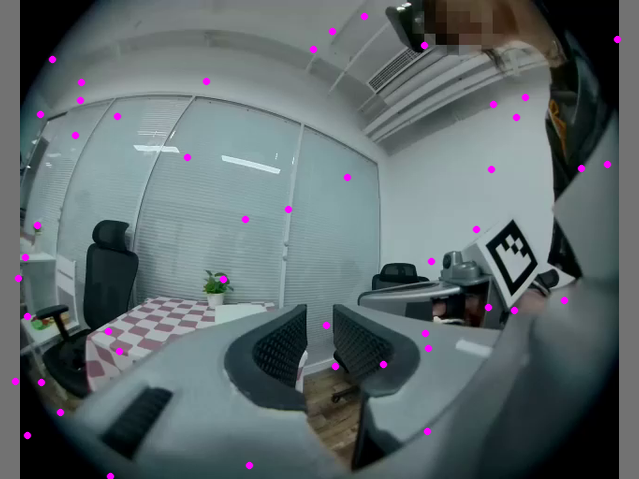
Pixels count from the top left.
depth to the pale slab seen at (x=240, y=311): 0.55 m.
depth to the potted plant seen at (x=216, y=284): 0.69 m.
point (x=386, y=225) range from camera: 1.63 m.
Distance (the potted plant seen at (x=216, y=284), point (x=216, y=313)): 0.26 m.
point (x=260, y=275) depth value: 0.95 m.
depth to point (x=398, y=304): 0.10 m.
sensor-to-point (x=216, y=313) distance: 0.48 m.
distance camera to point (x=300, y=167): 1.17 m.
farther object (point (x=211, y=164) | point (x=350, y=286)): Point (x=350, y=286).
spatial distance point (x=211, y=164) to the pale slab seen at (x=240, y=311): 1.01 m.
